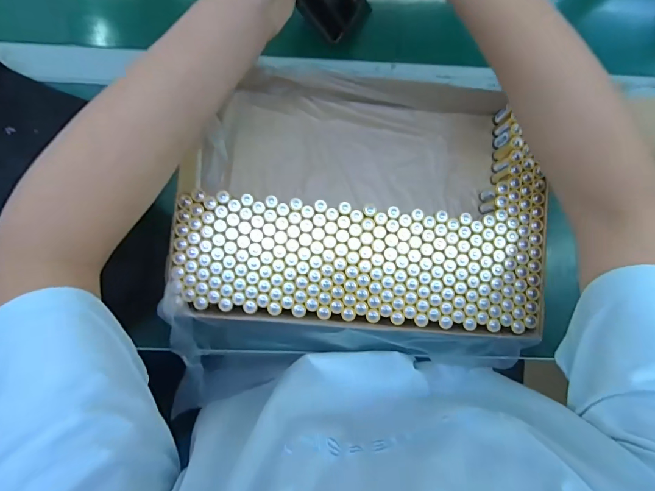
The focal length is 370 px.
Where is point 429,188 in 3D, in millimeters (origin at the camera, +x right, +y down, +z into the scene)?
(119, -66, 421)

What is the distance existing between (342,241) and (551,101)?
21.7 centimetres

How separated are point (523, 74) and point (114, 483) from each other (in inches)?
15.12

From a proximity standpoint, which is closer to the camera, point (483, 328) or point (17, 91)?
point (483, 328)

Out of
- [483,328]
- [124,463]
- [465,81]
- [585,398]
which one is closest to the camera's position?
[124,463]

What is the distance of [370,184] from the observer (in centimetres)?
42.1

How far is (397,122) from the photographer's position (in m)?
0.42

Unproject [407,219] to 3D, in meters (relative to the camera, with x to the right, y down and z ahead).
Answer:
(0.083, -0.027, 0.371)

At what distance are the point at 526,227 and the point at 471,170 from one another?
94mm

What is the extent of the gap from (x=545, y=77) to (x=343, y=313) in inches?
10.57

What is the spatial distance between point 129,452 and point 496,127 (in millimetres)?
442

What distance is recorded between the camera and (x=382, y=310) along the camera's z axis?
0.37 metres

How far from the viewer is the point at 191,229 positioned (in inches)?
14.84

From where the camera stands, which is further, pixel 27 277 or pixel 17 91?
pixel 17 91

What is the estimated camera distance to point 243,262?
374 millimetres

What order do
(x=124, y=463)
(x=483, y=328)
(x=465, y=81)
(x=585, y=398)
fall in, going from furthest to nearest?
(x=465, y=81) > (x=483, y=328) > (x=585, y=398) > (x=124, y=463)

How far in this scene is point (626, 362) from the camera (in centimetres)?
23.8

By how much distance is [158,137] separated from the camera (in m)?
0.29

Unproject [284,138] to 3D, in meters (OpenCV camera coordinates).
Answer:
(-0.048, -0.123, 0.426)

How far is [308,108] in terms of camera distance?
16.62 inches

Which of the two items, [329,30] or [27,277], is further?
[329,30]

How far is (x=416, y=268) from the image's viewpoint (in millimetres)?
369
